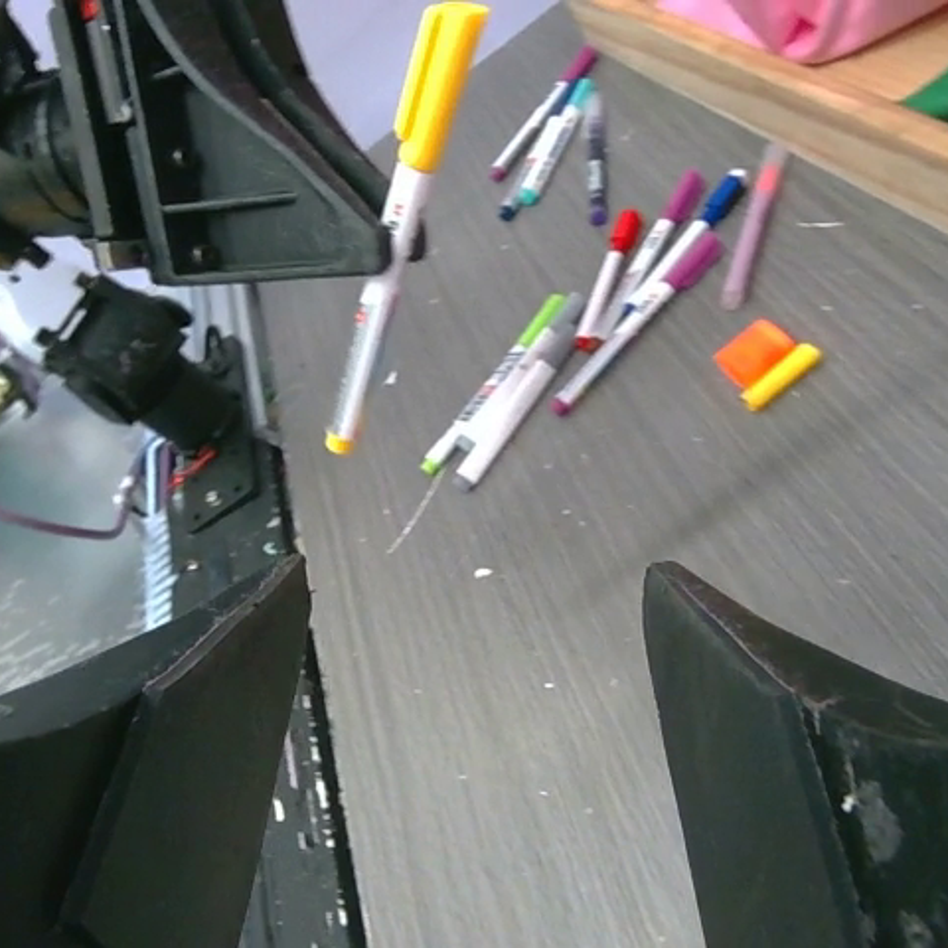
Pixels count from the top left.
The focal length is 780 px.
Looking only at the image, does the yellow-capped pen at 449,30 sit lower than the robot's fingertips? No.
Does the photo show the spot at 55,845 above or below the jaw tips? Below.
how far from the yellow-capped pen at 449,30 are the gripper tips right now 0.136 meters.
